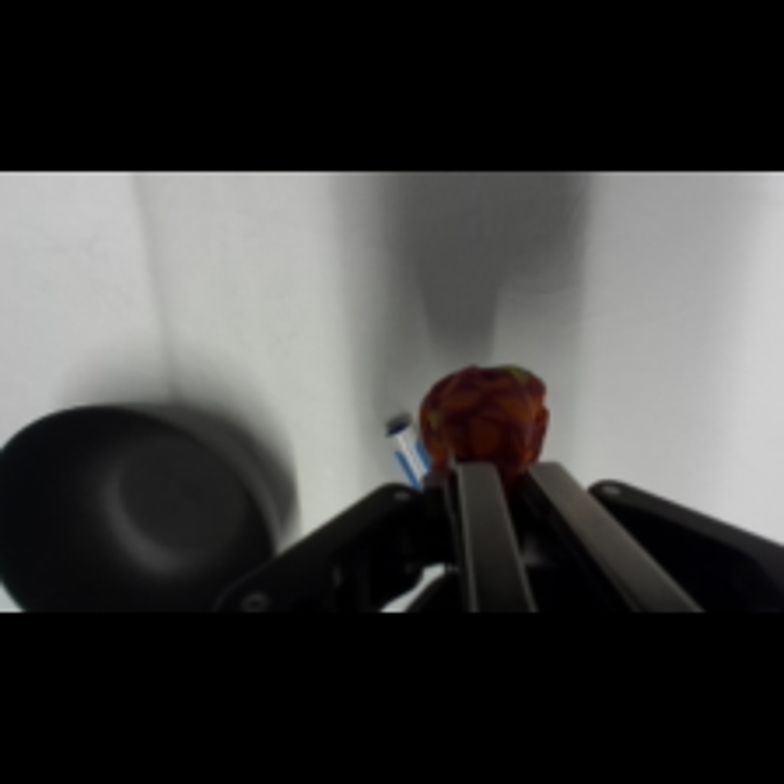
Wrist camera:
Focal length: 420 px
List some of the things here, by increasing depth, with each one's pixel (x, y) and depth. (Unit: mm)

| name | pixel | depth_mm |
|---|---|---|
| white blue marker | [411, 456] | 269 |
| black bowl | [99, 509] | 295 |

